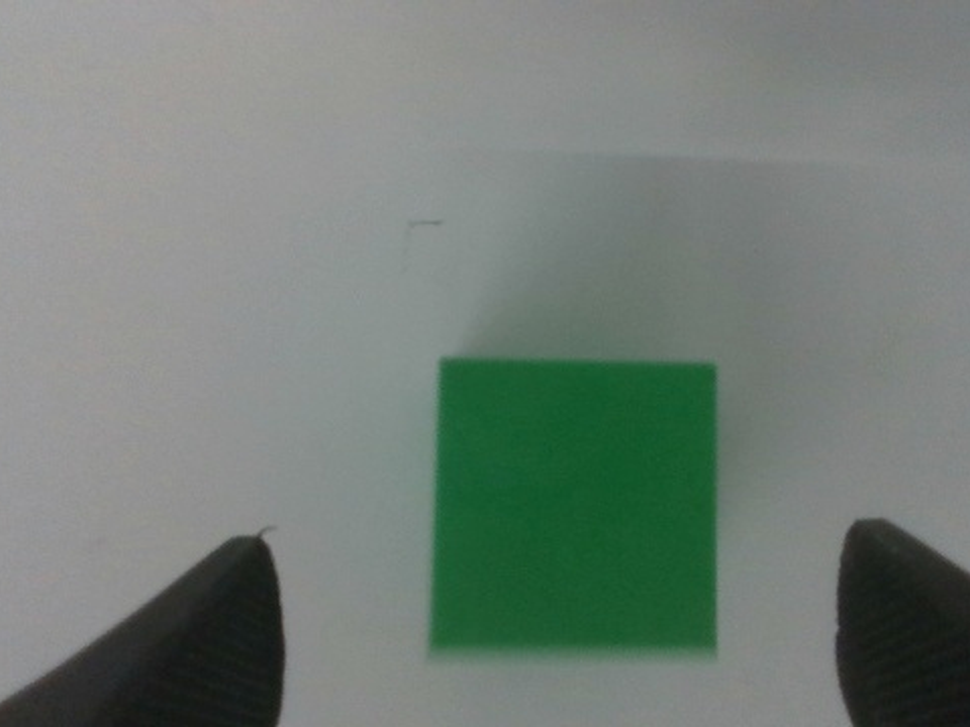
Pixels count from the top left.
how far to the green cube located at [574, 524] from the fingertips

Around 1.3in.

